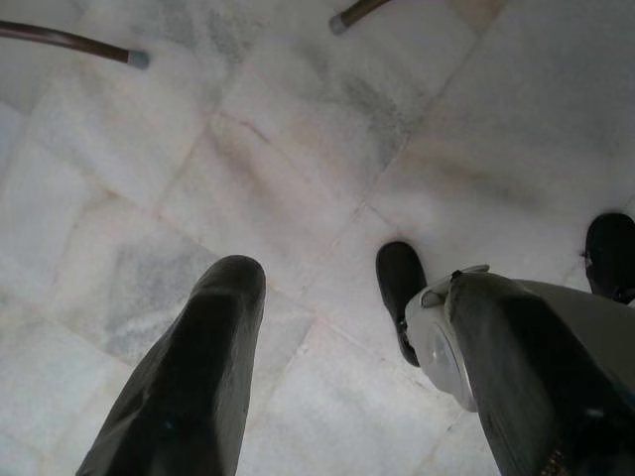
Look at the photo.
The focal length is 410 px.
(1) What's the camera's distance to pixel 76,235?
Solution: Close to 684 millimeters.
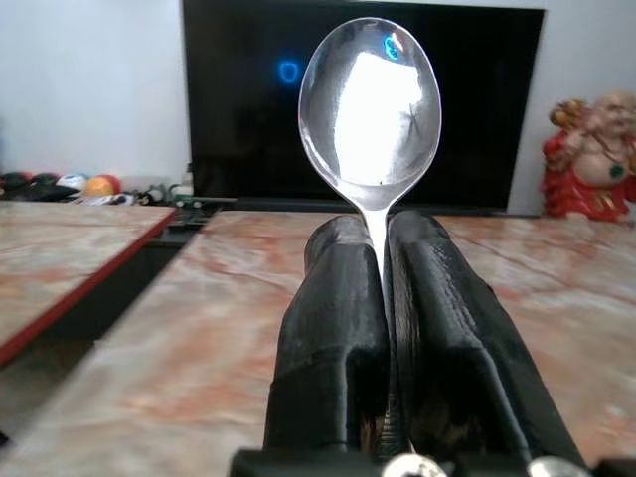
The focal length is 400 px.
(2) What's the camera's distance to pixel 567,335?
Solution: Close to 429 millimeters.
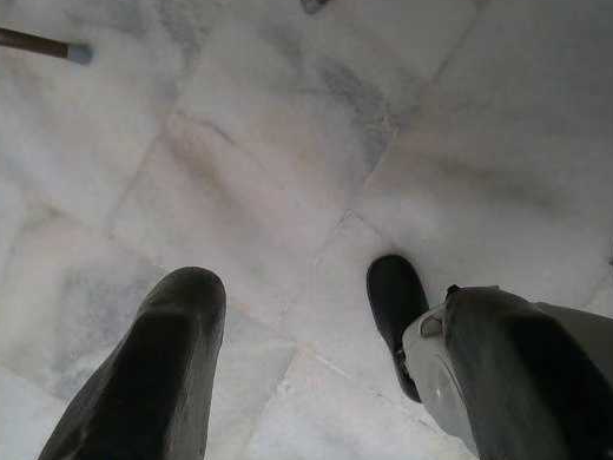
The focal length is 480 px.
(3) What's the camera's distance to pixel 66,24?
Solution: Close to 654 millimeters.
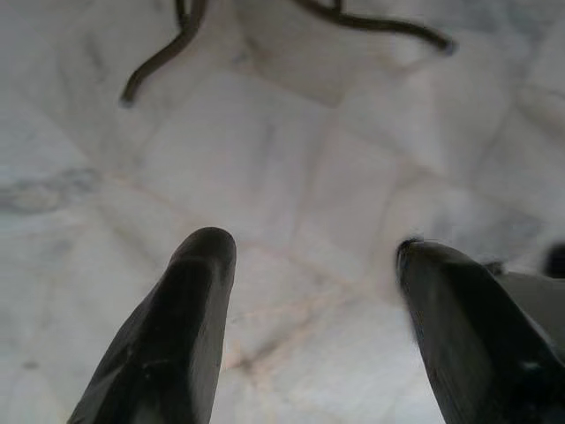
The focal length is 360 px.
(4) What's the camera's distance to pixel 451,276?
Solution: Close to 74 millimeters.
